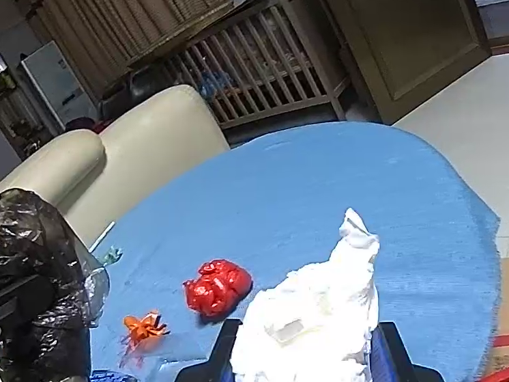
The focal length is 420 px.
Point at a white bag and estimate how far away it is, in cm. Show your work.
Position in the image: (317, 352)
Opposite edges: (237, 340), (371, 337)
Size in the image = √((371 - 237)² + (340 - 337)²) = 134 px
Real size ≈ 3.7 cm
Depth = focal length · real size / size in the image = 420 · 3.7 / 134 = 11.6 cm
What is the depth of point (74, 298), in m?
0.17
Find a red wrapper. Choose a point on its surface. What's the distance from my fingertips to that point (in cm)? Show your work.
Where the fingertips would meet: at (307, 332), depth ≈ 12.9 cm
Red wrapper: at (220, 284), depth ≈ 47.8 cm
Forward = object depth - fingertip depth = 47.8 - 12.9 = 34.9 cm
Right of the fingertips ≈ -9.9 cm
Down from the fingertips ≈ 4.2 cm
Straight-line distance = √(forward² + right² + down²) = √(34.9² + (-9.9)² + 4.2²) = 36.5 cm
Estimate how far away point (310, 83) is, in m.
2.30
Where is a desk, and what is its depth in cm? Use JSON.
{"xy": [297, 175], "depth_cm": 71.0}
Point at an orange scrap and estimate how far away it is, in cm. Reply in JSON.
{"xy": [144, 329], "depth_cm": 52.0}
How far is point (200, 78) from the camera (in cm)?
261.6
